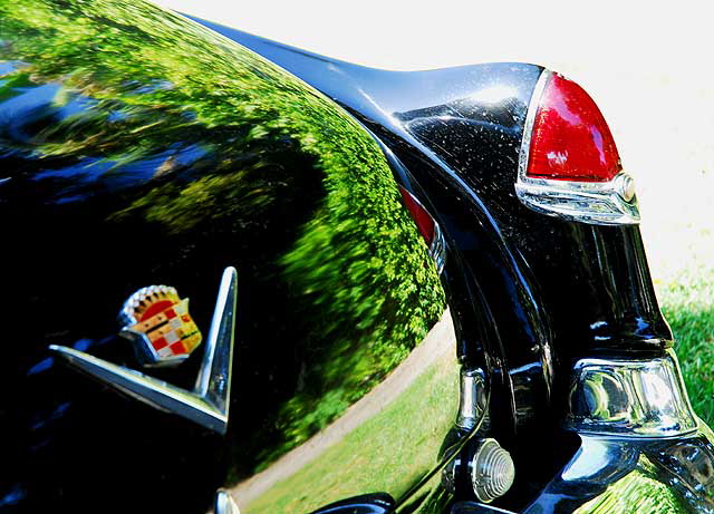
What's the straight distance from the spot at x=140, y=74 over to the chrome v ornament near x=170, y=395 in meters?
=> 0.65 metres
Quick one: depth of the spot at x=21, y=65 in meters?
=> 2.40 metres
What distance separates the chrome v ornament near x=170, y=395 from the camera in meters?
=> 2.16 metres
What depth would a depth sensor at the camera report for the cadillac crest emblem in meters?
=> 2.18 metres
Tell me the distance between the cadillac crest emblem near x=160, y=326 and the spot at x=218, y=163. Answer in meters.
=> 0.35 metres
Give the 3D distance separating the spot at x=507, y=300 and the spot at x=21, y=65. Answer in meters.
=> 1.10 metres
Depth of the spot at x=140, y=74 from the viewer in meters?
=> 2.50 metres
